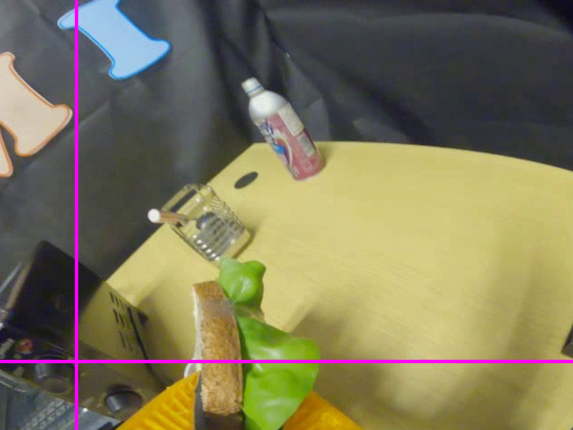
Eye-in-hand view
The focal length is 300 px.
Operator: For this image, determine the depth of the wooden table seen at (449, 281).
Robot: 23.9 centimetres
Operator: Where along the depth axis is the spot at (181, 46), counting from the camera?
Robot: 59.3 centimetres
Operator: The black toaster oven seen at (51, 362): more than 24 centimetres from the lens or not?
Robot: no
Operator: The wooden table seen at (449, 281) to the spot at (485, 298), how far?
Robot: 4.1 centimetres
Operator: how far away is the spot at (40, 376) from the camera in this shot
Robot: 12.2 centimetres
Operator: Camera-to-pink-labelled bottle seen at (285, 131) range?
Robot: 40.8 centimetres
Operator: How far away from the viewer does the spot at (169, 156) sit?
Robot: 64.9 centimetres
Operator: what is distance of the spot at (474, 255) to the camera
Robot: 24.8 centimetres
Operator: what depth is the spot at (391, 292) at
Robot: 25.3 centimetres
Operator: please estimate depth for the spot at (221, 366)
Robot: 9.0 centimetres
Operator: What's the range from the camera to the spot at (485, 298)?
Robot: 21.0 centimetres
